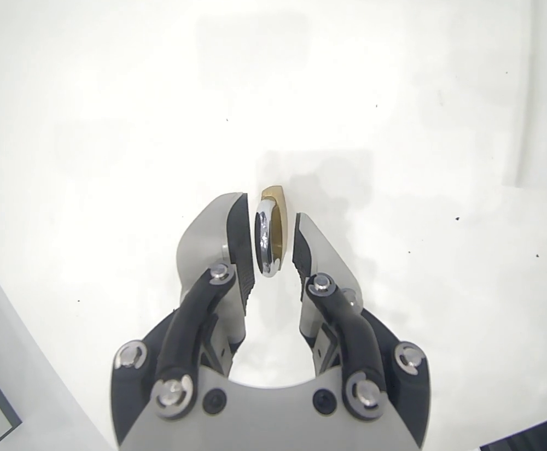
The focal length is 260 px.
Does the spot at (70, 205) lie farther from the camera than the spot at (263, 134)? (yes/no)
Yes.
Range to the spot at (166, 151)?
17.5 centimeters.
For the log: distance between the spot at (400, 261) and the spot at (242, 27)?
17.5 centimeters.
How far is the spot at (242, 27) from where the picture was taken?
15.2 centimeters.
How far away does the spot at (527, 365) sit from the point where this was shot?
17.0 centimeters.
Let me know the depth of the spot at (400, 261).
16.8 centimeters.
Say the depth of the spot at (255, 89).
15.9 centimeters.
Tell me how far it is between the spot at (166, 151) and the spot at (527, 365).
29.2 centimeters.
